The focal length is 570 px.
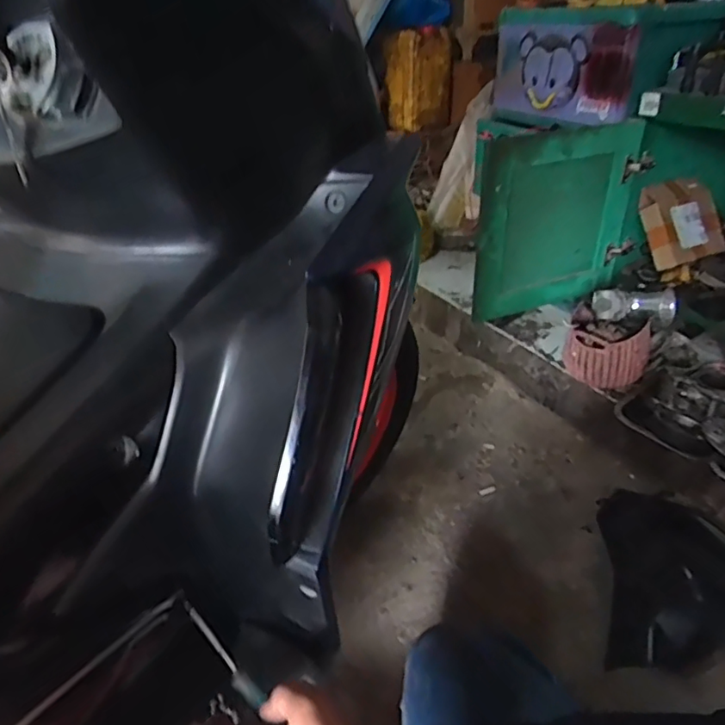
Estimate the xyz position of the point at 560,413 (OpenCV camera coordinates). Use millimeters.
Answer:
(453, 117, 1300)

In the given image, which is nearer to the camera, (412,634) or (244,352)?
(244,352)

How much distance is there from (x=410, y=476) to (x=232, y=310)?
2.578 ft

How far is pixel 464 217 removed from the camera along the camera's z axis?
1.653 m

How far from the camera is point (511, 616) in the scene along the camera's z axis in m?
0.932

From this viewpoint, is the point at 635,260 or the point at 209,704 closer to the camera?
the point at 209,704

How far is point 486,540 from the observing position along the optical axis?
1.036 metres

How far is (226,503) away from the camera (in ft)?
1.488

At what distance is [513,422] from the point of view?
1.272 metres

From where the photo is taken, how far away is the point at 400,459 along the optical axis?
1184 millimetres

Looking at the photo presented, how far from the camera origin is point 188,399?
43.0 centimetres

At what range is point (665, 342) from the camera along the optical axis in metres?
1.213

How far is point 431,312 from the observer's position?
5.253 ft

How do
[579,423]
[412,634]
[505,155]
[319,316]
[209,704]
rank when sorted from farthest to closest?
[579,423]
[505,155]
[412,634]
[209,704]
[319,316]

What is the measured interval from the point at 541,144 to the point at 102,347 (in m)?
0.977

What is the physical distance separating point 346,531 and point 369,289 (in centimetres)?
68.2

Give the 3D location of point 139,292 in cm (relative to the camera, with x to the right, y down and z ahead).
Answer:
(-17.7, -5.6, 45.1)

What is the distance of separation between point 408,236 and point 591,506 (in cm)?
76.7

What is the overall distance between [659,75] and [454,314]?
2.277 ft

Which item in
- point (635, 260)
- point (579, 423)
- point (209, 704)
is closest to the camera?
point (209, 704)

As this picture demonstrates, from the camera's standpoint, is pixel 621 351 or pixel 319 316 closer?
pixel 319 316

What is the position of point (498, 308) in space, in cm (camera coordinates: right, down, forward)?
(30.6, -12.2, 128.7)

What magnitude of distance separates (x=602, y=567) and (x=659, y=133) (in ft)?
3.212
